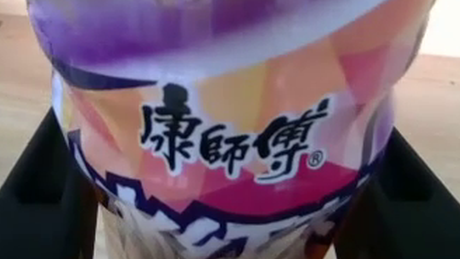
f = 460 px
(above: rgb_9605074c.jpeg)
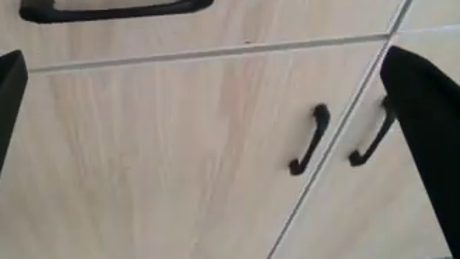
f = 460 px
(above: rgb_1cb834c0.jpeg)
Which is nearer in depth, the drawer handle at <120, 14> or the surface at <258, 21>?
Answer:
drawer handle at <120, 14>
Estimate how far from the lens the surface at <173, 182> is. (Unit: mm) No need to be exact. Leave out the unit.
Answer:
632
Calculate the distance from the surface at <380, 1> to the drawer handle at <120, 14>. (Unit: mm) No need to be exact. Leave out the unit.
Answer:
236
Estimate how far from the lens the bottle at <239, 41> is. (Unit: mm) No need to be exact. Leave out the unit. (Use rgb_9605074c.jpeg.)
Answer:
59
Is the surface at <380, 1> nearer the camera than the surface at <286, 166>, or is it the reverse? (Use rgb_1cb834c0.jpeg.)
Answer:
surface at <380, 1>
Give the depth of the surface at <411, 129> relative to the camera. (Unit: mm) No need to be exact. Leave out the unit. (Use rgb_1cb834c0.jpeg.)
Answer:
120
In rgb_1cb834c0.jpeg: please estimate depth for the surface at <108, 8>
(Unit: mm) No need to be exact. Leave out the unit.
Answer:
309
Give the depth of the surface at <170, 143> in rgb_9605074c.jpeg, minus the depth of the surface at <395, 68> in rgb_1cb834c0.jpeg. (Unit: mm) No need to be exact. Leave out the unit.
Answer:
-56
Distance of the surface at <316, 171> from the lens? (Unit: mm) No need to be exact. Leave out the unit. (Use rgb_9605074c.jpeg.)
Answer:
77
